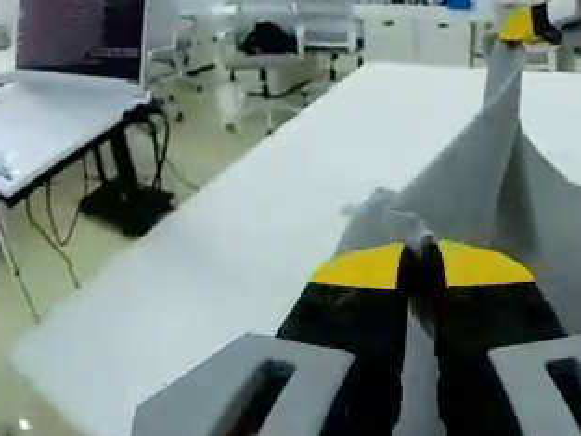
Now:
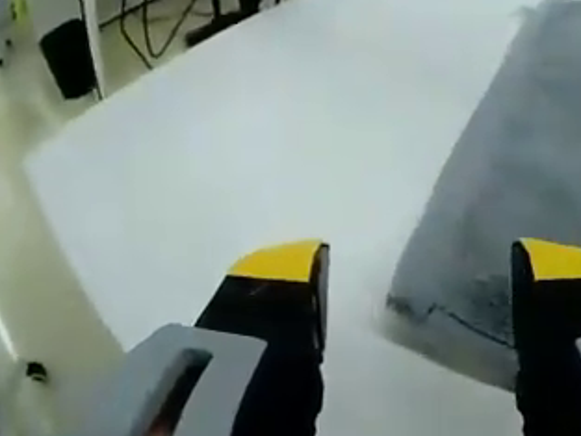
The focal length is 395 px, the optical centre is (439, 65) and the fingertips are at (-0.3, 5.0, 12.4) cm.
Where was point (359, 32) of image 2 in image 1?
[231, 247]
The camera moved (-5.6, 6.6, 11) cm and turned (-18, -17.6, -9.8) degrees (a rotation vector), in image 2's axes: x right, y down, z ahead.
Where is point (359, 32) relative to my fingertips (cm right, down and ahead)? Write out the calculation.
In image 1: (231, 247)
Lens distortion: too large to triangulate
Depth ≈ 30.2 cm
Right of the camera = (x - centre x) × depth / focal length = (359 - 439) × 30.2 / 395 = -6.1 cm
Down from the camera = (y - centre y) × depth / focal length = (32 - 65) × 30.2 / 395 = -2.5 cm
From the fingertips = (right, down, depth) - fingertips = (-6.1, -2.5, 30.2) - (-0.3, 5.0, 12.4) = (-5.8, -7.5, 17.8) cm
Between the fingers? no
